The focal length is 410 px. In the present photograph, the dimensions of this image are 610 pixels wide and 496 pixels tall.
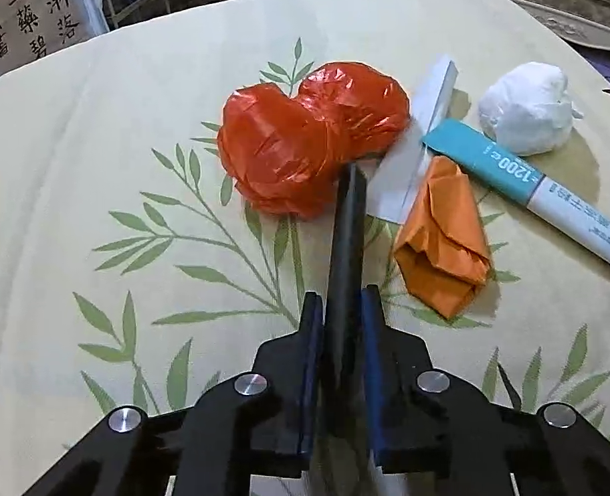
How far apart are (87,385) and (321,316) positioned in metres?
0.086

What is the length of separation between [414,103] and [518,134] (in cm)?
4.8

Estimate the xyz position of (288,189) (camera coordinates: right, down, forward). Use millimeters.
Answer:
(-5, -18, 128)

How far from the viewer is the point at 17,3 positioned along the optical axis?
25.71 inches

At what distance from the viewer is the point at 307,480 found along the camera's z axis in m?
0.102

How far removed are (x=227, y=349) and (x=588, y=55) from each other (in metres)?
1.696

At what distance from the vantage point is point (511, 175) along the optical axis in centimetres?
13.7

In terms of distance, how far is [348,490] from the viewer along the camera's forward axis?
10.0 cm

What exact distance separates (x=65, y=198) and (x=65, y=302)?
58mm

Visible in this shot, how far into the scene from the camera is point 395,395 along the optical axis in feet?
0.263

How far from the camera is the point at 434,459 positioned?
68 mm

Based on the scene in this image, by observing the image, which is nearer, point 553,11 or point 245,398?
point 245,398

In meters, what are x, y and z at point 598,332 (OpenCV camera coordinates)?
(0.099, 0.032, 0.112)

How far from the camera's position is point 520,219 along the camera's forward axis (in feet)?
0.463

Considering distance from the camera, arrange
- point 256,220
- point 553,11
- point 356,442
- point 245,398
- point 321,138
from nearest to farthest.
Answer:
point 245,398 < point 356,442 < point 321,138 < point 256,220 < point 553,11

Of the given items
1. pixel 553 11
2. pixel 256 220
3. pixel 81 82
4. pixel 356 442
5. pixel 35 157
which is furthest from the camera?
pixel 553 11

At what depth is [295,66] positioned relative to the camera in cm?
21.2

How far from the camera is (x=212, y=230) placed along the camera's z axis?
0.154 metres

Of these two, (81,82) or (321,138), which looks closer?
(321,138)

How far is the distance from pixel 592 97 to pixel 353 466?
216 mm

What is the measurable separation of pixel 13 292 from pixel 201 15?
0.233 metres

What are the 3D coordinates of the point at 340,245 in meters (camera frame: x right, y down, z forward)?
(0.011, -0.001, 0.127)

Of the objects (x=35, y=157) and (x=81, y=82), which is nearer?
(x=35, y=157)
